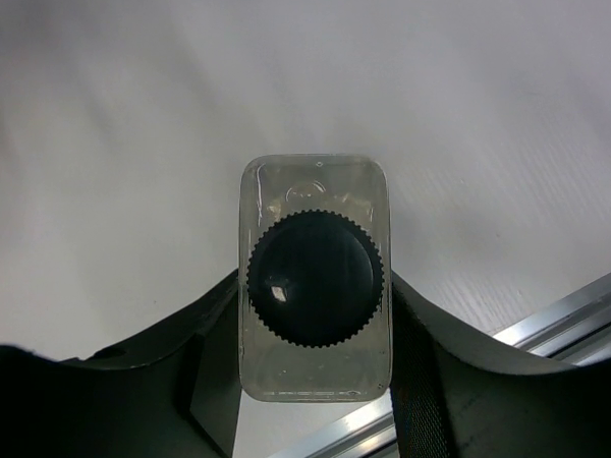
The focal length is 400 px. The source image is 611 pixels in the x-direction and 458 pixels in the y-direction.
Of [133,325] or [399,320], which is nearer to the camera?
[399,320]

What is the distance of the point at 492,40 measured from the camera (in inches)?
11.18

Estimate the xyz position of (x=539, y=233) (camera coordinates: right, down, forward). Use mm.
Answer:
(162, 3, 271)

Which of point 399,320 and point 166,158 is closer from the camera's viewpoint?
point 399,320

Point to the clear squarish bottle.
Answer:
[316, 186]

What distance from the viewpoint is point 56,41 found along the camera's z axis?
0.974 ft

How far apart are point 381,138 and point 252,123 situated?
9.3 cm

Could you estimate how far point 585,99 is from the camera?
27.8 centimetres

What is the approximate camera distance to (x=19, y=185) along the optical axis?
28.9 centimetres

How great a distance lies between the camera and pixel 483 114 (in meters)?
0.280

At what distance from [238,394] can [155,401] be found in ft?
0.226

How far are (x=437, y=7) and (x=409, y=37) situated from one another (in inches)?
1.21

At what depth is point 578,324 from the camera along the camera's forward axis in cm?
26.3

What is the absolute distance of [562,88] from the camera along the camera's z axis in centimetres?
27.9

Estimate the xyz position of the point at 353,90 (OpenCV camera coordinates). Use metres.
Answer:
(0.035, -0.100, 0.285)

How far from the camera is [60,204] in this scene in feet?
0.941
